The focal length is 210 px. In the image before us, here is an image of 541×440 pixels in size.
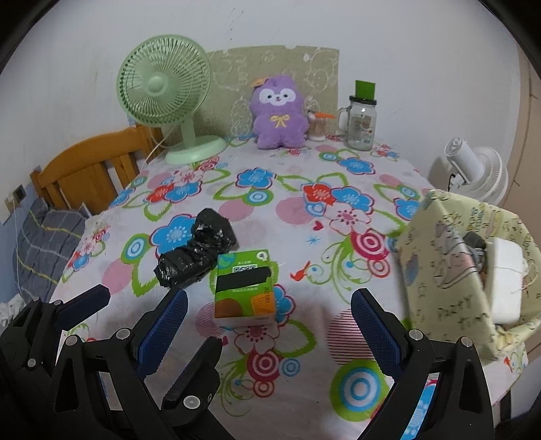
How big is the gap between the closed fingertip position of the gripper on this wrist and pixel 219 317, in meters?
0.066

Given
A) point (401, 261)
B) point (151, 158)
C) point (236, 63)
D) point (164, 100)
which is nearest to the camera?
point (401, 261)

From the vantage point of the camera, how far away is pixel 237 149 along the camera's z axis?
0.514 metres

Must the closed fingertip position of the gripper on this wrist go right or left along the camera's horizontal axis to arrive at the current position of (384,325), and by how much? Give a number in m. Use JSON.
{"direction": "right", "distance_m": 0.050}

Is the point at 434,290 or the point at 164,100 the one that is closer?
the point at 434,290

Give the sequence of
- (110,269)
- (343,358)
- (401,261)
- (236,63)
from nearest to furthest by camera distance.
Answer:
1. (343,358)
2. (401,261)
3. (110,269)
4. (236,63)

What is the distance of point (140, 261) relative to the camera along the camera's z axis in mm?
243

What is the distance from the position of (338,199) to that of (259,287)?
0.211 meters

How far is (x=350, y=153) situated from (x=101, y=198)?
3.197ft

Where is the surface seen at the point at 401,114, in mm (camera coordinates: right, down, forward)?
(450, -400, 519)

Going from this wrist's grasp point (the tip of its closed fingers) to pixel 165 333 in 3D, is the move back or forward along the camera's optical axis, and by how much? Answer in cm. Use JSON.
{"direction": "back", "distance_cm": 4.6}

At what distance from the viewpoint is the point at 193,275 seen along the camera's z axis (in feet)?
0.670

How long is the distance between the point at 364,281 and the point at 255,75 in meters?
0.591

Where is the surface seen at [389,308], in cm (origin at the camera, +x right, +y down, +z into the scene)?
(12.4, 7.9, 17.8)

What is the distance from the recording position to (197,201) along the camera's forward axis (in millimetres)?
339

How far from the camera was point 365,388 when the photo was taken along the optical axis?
0.125 metres

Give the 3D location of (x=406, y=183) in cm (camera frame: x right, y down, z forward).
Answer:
(28.8, -10.0, 35.8)

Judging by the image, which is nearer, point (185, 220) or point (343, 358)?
point (343, 358)

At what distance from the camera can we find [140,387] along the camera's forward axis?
0.144ft

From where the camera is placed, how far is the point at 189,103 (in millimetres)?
357

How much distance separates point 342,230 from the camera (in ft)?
0.875

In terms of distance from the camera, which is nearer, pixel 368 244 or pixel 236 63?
pixel 368 244

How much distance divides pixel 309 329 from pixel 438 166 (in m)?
0.888

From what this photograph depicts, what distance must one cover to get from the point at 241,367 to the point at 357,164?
439mm

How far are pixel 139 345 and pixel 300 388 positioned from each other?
5.25 inches

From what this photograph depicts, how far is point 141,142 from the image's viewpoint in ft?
1.810

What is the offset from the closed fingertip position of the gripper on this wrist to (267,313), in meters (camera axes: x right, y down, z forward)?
(-0.002, 0.031, 0.035)
